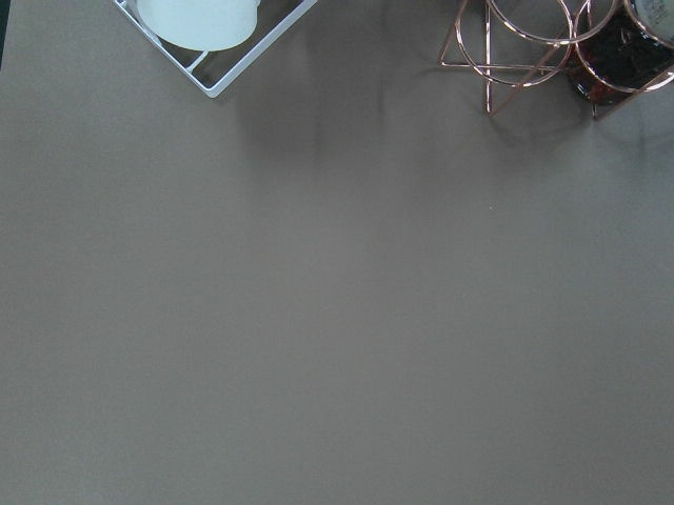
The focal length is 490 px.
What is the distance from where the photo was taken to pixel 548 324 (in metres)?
0.39

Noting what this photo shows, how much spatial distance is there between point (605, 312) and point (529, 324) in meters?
0.06

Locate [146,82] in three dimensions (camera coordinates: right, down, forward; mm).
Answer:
(-158, -143, 406)

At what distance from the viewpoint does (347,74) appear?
0.41m

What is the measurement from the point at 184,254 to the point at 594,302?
0.33 meters

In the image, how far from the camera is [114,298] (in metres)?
0.39

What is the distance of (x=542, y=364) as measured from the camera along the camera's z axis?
0.39 meters

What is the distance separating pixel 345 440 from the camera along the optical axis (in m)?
0.38

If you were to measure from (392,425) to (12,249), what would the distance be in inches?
13.01

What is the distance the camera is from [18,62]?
0.40 meters

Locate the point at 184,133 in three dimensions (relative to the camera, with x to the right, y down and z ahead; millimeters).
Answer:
(-125, -100, 402)

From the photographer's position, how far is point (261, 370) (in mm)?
383

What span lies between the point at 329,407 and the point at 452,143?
0.24 metres

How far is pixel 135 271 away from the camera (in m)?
0.39

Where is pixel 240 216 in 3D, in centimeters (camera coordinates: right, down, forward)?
(-7.8, -3.2, 39.6)

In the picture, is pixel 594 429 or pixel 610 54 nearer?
pixel 610 54

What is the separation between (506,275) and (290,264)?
0.17 m

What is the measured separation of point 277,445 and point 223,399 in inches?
2.15

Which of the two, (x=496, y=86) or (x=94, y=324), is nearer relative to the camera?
(x=94, y=324)

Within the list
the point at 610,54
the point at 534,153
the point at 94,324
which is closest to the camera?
the point at 610,54

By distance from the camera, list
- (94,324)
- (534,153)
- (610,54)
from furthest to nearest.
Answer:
(534,153) > (94,324) > (610,54)

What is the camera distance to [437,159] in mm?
405

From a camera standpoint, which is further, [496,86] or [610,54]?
[496,86]
